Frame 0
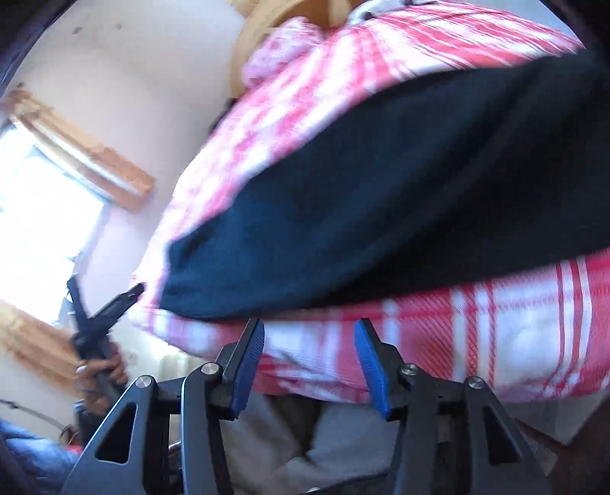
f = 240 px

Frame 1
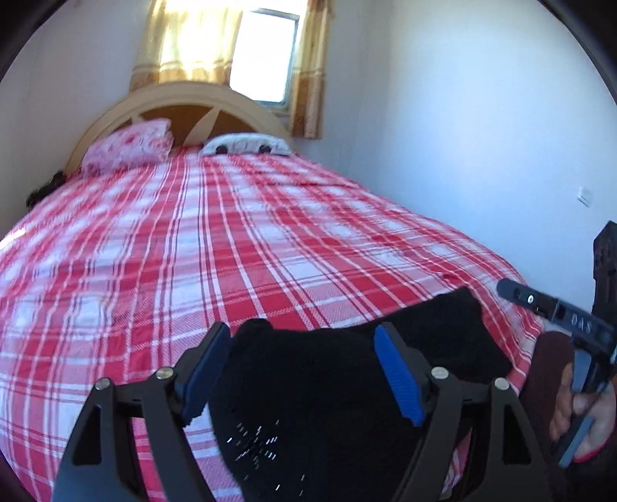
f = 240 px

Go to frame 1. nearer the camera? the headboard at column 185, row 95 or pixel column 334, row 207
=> Pixel column 334, row 207
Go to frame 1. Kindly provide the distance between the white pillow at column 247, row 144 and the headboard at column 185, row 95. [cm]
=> 64.5cm
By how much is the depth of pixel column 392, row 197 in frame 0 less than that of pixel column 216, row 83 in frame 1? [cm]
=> 108.2cm
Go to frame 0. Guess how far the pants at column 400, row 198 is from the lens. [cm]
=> 13.2cm
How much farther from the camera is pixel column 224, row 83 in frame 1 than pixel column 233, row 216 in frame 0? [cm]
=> 101.1cm
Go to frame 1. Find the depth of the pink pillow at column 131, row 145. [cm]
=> 86.6cm
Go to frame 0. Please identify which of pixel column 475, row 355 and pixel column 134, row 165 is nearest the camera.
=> Pixel column 475, row 355
